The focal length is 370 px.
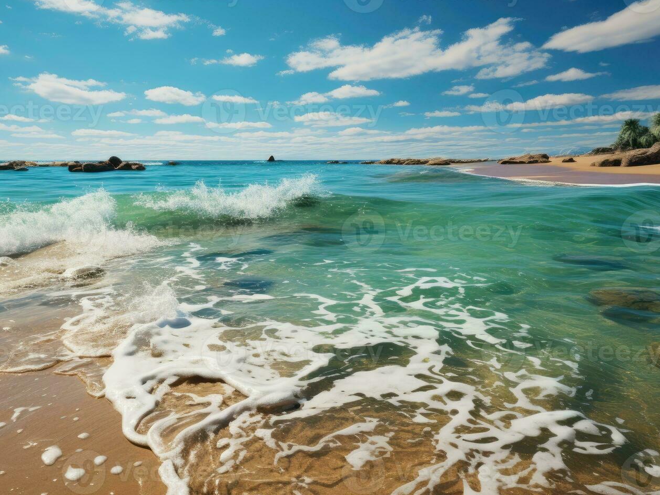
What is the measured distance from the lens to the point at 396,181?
31248 mm

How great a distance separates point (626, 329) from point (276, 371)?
13.3ft

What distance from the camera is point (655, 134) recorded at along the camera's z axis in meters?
59.0

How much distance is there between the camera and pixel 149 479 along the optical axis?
7.48ft

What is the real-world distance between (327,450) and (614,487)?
1.73 m

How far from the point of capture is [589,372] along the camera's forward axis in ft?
11.3

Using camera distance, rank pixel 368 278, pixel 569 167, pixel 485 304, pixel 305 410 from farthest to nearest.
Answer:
pixel 569 167 > pixel 368 278 > pixel 485 304 > pixel 305 410

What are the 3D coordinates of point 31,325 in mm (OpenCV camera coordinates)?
(-3541, 931, 4462)

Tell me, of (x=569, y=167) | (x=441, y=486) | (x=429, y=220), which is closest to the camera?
(x=441, y=486)

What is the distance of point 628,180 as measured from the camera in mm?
22387

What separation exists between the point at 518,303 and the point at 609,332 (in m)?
1.15

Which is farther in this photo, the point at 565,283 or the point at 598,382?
the point at 565,283

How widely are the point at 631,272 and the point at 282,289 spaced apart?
606cm

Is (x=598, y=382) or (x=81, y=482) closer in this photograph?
(x=81, y=482)

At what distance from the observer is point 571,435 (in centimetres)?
265

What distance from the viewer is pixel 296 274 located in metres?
6.84

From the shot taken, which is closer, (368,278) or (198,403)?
(198,403)

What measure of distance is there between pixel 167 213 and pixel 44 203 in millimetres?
5813

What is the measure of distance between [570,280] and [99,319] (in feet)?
23.1

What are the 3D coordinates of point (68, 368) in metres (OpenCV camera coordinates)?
(-2.47, 1.14, 3.54)

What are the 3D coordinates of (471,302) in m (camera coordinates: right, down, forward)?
(2.04, 0.79, 5.35)

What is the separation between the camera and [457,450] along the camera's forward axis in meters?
2.52

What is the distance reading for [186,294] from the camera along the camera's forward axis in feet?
18.6
